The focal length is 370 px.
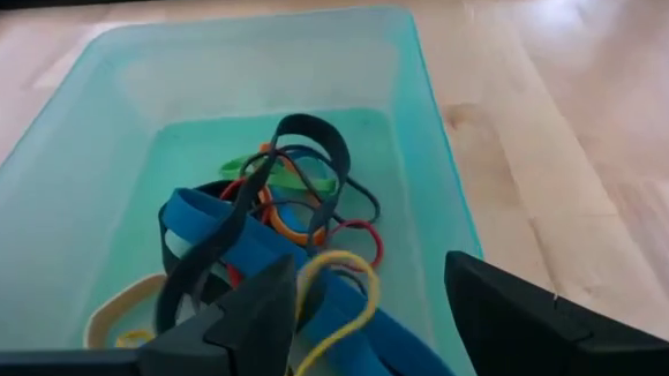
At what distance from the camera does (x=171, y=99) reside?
0.821 ft

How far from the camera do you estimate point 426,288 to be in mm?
177

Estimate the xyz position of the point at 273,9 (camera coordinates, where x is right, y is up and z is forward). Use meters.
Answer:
(-0.060, 0.177, 0.375)

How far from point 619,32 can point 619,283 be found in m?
0.246

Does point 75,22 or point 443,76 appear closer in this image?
point 443,76

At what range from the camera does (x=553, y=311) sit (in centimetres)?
6.7

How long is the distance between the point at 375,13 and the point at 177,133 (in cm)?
15.2

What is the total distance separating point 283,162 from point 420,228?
0.083 meters

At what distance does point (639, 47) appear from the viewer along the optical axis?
298 mm

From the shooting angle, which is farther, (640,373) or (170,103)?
(170,103)

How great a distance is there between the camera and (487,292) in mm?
81

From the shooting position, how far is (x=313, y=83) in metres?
0.246

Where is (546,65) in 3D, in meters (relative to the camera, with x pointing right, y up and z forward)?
(0.164, 0.095, 0.290)

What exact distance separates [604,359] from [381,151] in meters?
0.192

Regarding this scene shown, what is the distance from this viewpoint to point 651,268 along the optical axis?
0.178 m

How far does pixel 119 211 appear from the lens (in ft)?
0.704

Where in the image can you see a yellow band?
(337, 290)

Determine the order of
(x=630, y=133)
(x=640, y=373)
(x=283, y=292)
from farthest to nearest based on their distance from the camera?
(x=630, y=133), (x=283, y=292), (x=640, y=373)
